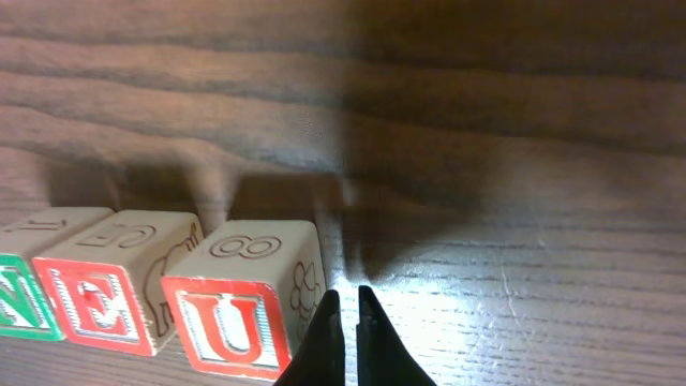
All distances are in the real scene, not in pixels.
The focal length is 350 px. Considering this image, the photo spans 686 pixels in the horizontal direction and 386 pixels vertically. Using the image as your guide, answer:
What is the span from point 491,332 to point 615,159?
0.057 m

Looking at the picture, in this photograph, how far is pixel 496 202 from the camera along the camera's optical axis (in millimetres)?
87

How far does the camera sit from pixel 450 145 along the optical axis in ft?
0.277

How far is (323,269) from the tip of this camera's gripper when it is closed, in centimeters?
1.6

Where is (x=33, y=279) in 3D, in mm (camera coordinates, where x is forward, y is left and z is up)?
(92, 82, -24)

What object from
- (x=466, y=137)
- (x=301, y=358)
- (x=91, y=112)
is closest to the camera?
(x=301, y=358)

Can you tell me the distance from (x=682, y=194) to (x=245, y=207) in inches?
4.25

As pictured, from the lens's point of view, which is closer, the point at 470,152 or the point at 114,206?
the point at 470,152

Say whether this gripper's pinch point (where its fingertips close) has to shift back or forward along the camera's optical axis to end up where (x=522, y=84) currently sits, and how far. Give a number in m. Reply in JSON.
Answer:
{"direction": "back", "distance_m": 0.019}

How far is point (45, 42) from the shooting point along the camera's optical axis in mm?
100

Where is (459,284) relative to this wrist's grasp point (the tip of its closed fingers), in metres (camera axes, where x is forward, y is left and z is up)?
(0.003, -0.034, 0.009)

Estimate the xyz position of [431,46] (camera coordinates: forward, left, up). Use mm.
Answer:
(78, -20, 32)

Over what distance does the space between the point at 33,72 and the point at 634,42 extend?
156mm

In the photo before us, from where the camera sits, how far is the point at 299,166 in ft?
0.314

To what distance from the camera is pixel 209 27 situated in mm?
87

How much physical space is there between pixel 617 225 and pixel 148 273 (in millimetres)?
117

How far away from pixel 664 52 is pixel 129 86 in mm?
128

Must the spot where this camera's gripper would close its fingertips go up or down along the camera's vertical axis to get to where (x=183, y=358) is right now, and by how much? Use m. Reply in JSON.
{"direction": "down", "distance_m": 0.032}

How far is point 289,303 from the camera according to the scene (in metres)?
0.082

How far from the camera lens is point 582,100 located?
0.075m

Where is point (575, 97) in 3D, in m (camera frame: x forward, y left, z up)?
(0.075, -0.051, 0.020)

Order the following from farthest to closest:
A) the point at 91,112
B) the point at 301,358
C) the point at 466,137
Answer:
the point at 91,112 → the point at 466,137 → the point at 301,358

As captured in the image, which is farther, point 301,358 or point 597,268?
point 597,268

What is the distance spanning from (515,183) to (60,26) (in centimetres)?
13.0

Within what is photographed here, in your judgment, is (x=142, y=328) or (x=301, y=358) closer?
(x=301, y=358)

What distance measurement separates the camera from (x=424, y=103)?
8.2 centimetres

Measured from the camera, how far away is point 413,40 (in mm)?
78
